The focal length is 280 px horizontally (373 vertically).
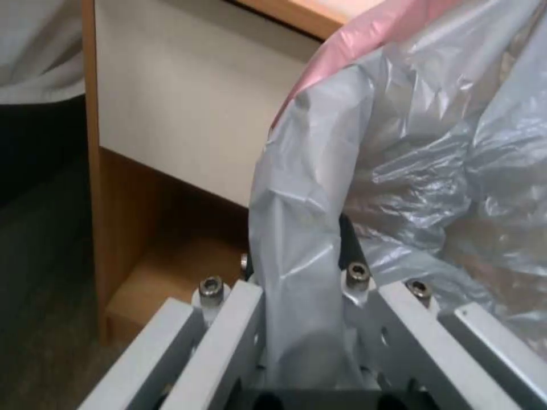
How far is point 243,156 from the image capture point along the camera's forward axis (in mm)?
279

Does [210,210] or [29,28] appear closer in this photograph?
[29,28]

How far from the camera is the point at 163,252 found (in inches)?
21.91

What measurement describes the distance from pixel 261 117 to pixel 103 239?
262 mm

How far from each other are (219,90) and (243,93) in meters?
0.02

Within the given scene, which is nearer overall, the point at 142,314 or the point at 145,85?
the point at 145,85

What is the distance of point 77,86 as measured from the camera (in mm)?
310

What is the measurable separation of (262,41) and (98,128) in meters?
0.20

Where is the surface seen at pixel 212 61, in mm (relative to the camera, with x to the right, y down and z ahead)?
(-55, -95, 246)

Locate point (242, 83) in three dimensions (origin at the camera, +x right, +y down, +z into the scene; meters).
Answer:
(-0.028, -0.081, 0.249)

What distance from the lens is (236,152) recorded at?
278mm

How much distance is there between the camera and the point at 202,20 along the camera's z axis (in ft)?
0.76

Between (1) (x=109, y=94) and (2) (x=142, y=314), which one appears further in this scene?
(2) (x=142, y=314)

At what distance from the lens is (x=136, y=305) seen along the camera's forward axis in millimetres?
462

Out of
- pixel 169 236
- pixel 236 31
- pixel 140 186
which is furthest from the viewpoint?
pixel 169 236

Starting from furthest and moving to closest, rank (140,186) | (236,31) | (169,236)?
(169,236), (140,186), (236,31)

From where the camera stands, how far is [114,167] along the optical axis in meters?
0.35

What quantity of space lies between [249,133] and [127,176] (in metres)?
0.22

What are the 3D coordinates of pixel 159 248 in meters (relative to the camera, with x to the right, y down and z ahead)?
(-0.229, 0.066, 0.559)

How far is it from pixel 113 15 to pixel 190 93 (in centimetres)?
8.2

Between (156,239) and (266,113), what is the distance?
0.41m

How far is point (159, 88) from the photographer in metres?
0.27

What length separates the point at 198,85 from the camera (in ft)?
0.85
